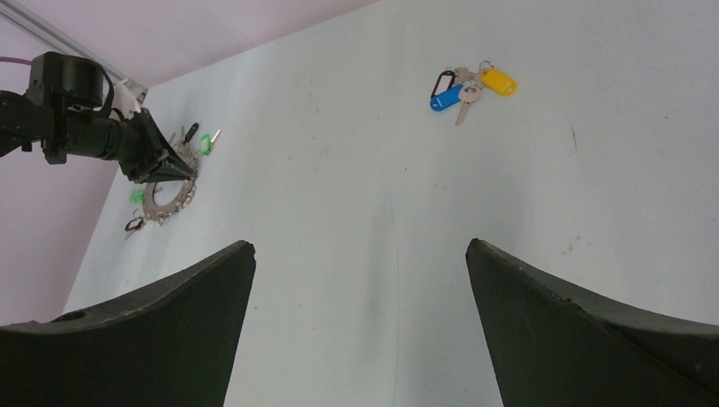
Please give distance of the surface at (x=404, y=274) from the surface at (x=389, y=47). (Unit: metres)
About 0.343 metres.

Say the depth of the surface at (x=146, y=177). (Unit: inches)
About 22.3 inches.

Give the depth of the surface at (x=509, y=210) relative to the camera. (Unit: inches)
About 14.8 inches.

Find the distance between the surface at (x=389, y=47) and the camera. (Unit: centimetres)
About 54.9 centimetres.

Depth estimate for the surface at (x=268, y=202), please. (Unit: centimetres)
About 54.2 centimetres.

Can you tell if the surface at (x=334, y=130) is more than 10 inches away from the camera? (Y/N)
Y.

